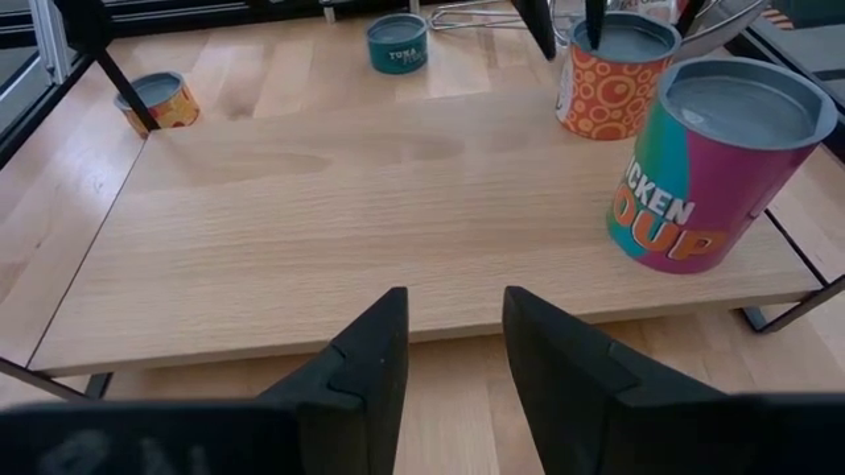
Q: Gripper needs to face the pink soup can near (x=714, y=166). What's the shift across and up/down?
A: right: 4.3 in; up: 0.9 in
Q: Work out how far the gripper fingertips are from the orange can near (x=610, y=73).
A: approx. 8.6 in
Q: How much should the claw move across and up or down to aim at the low tuna can near (x=395, y=42)?
A: left: 1.5 in; up: 3.5 in
Q: Still short of the pink soup can near (x=714, y=166) after the jaws advance 4 in straight ahead? Reply YES or NO.
A: NO
Q: How far is it, along the gripper's heading, from the fingertips to the low tuna can near (x=395, y=42)?
A: approx. 14.6 in
